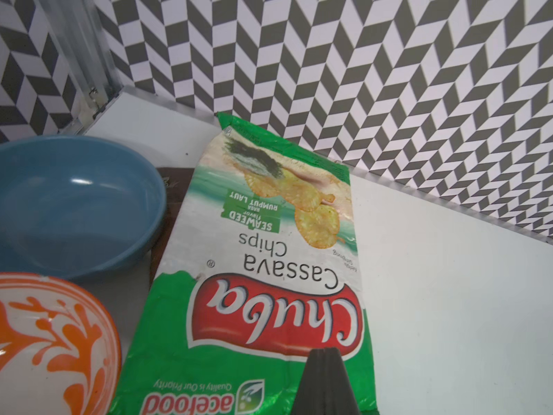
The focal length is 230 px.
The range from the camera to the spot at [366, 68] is 272mm.
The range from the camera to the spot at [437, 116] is 292mm.
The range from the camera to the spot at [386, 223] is 338mm.
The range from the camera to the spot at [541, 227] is 391mm.
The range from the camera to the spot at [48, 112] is 294mm.
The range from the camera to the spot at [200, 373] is 156mm.
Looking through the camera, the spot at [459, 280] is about 306mm away.
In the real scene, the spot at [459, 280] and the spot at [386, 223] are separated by 131mm, point to point.
